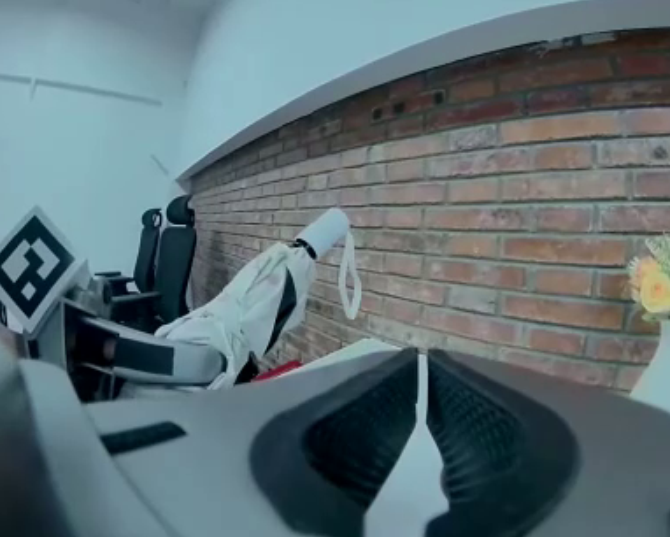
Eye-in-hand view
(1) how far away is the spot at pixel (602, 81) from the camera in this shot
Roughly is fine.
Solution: The camera sees the spot at pixel (602, 81) at a depth of 9 inches.
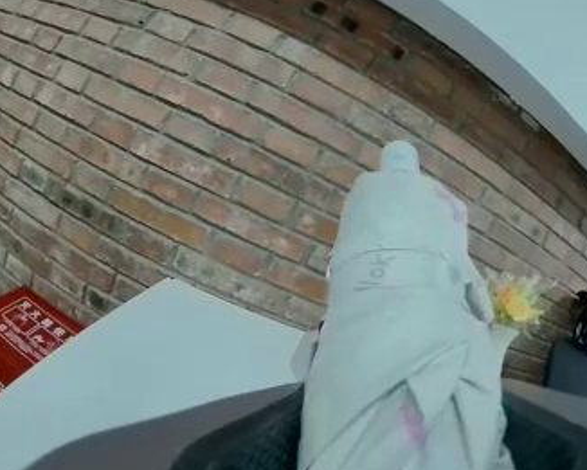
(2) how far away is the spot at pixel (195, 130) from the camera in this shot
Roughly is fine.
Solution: The camera sees the spot at pixel (195, 130) at a depth of 22 inches.
